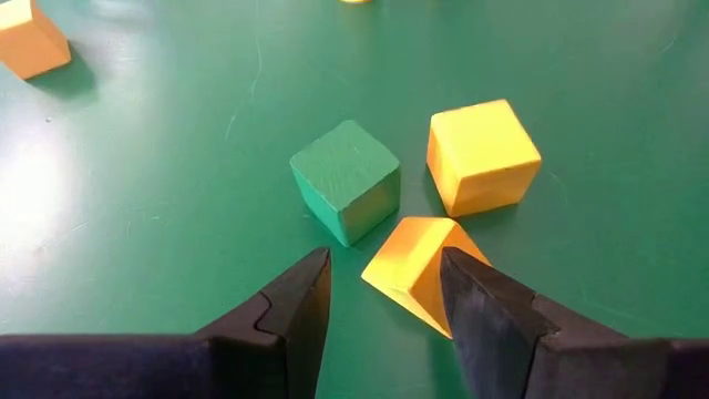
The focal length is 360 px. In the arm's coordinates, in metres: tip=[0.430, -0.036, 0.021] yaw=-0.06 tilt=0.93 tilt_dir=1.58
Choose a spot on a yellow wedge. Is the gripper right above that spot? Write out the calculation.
Yellow wedge: at (415, 264)
Spot straight below the gripper: (391, 277)
Offset right in the picture ≈ 0.008 m
Offset up in the picture ≈ 0.002 m
Picture right, in the arm's axes = (cos(yaw), sin(yaw)) = (cos(-0.06), sin(-0.06)) = (0.998, -0.060)
Picture up, in the arm's axes = (-sin(yaw), cos(yaw)) = (0.060, 0.998)
Move = offset right × picture right + offset up × picture up = 0.008 × (0.998, -0.060) + 0.002 × (0.060, 0.998) = (0.008, 0.002) m
Target = tip + move = (0.430, -0.036) + (0.008, 0.002) = (0.438, -0.034) m
Distance to move = √(0.008² + 0.002²) = 0.008 m
Lined up (within 0.02 m)? 0.008 < 0.02, so yes
